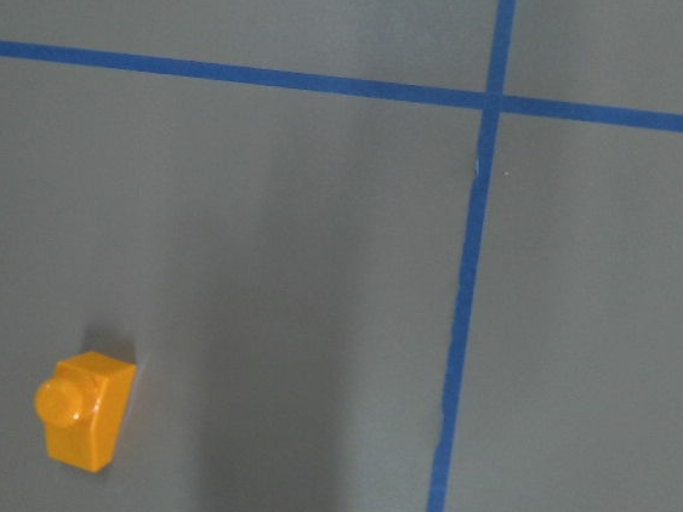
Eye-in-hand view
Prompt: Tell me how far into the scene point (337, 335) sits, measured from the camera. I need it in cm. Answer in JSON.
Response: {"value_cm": 33.9}

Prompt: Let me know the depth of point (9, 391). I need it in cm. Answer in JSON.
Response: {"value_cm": 35.1}

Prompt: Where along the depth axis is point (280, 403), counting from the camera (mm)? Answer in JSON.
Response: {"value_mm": 340}

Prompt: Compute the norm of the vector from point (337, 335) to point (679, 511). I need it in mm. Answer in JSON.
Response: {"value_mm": 222}

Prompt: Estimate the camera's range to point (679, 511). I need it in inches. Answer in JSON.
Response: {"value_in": 12.8}

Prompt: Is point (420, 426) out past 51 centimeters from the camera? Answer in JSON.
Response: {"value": false}

